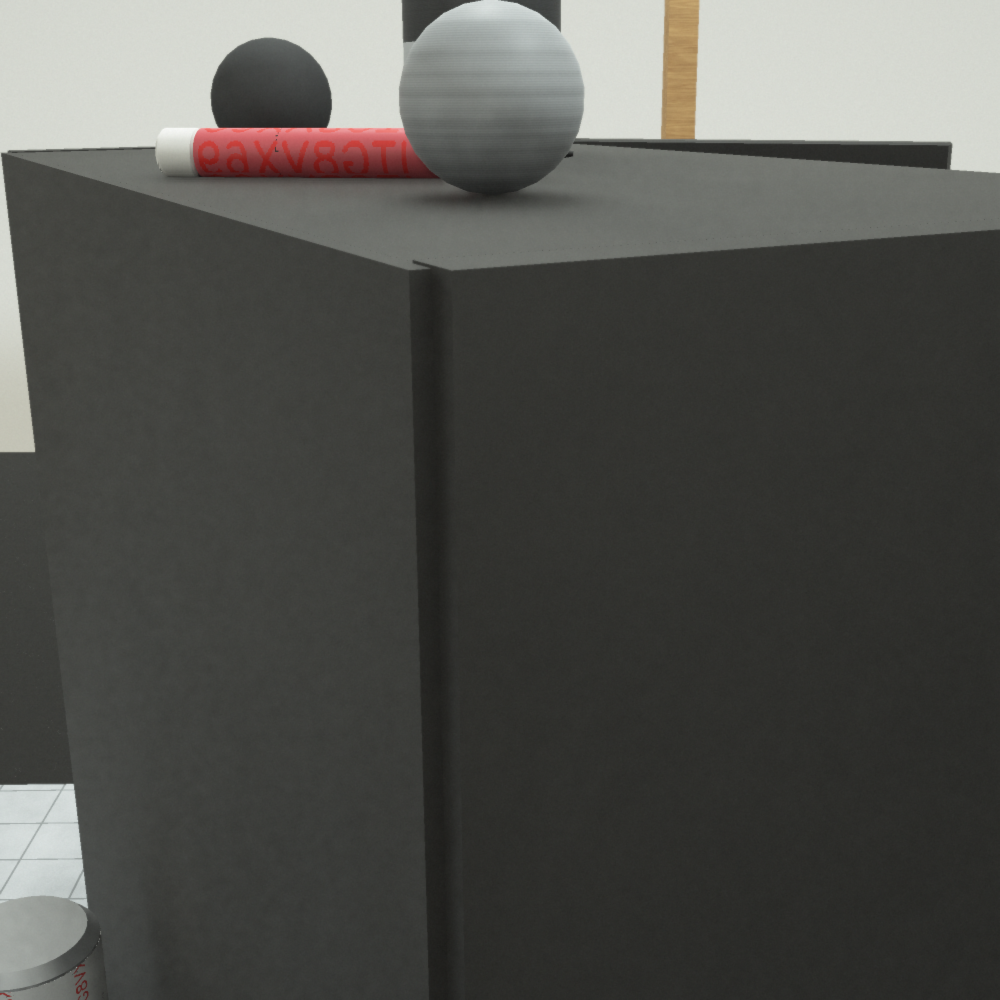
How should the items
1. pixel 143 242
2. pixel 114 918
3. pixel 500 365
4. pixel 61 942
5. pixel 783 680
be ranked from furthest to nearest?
pixel 114 918, pixel 61 942, pixel 143 242, pixel 783 680, pixel 500 365

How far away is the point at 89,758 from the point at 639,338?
430 millimetres

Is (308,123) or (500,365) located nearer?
(500,365)

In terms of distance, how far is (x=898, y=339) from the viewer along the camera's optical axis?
224 millimetres

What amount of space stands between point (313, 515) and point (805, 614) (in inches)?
3.50

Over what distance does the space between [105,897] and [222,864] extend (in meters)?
0.256

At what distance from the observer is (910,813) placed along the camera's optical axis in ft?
0.844

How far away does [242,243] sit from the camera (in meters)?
0.257

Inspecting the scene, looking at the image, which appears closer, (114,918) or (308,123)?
(308,123)

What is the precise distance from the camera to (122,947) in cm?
55.3

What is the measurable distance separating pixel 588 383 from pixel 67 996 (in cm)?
36.1

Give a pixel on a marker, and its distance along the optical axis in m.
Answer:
[289, 153], 0.368 m

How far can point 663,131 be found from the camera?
264.7 cm

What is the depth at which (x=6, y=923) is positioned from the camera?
477 millimetres

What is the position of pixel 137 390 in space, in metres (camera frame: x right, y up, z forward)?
(-0.099, 0.030, 0.365)

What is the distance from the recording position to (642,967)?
235 mm

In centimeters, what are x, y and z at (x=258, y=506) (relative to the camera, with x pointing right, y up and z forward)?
(-5.0, -0.1, 27.3)

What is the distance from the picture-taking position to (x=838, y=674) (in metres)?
0.238
